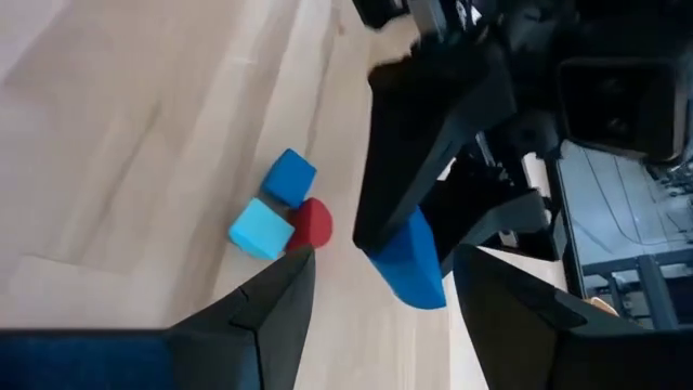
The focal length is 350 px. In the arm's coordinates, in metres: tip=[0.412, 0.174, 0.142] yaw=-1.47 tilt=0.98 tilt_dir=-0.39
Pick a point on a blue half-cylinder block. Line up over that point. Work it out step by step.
Blue half-cylinder block: at (405, 261)
Going straight down, the gripper lands at: (225, 313)
Error right in the image: about 0.016 m
Error up in the image: about 0.002 m
Image right, in the arm's axes = (cos(yaw), sin(yaw)) = (cos(-1.47), sin(-1.47)) = (0.101, -0.995)
Image up, in the arm's axes = (-sin(yaw), cos(yaw)) = (0.995, 0.101)
Move = error right * image right + error up * image up = 0.016 * (0.101, -0.995) + 0.002 * (0.995, 0.101) = (0.004, -0.016) m
Goal = tip + move = (0.412, 0.174) + (0.004, -0.016) = (0.416, 0.158) m
Length of the move = sqrt(0.004^2 + (-0.016)^2) = 0.016 m
Lined up before the move (within 0.02 m)? 0.016 < 0.02, so yes
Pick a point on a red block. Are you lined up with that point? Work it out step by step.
Red block: at (311, 218)
Going straight down, the gripper lands at: (225, 313)
Error right in the image: about 0.043 m
Error up in the image: about 0.067 m
Image right, in the arm's axes = (cos(yaw), sin(yaw)) = (cos(-1.47), sin(-1.47)) = (0.101, -0.995)
Image up, in the arm's axes = (-sin(yaw), cos(yaw)) = (0.995, 0.101)
Move = error right * image right + error up * image up = 0.043 * (0.101, -0.995) + 0.067 * (0.995, 0.101) = (0.071, -0.036) m
Goal = tip + move = (0.412, 0.174) + (0.071, -0.036) = (0.483, 0.138) m
Length of the move = sqrt(0.071^2 + (-0.036)^2) = 0.080 m
Lined up (within 0.02 m)? 0.080 >= 0.02, so no
